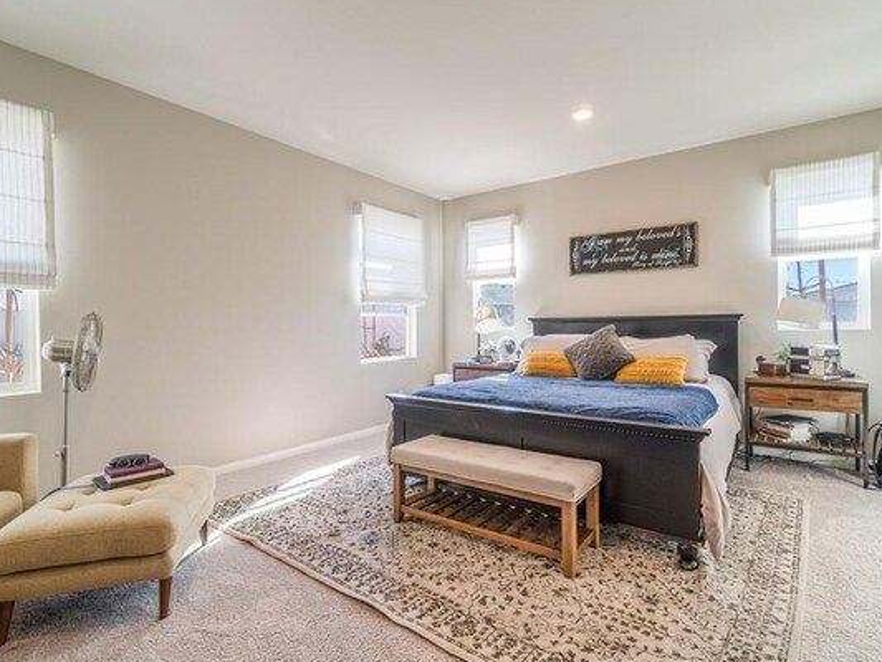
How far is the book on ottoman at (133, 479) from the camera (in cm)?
208.4
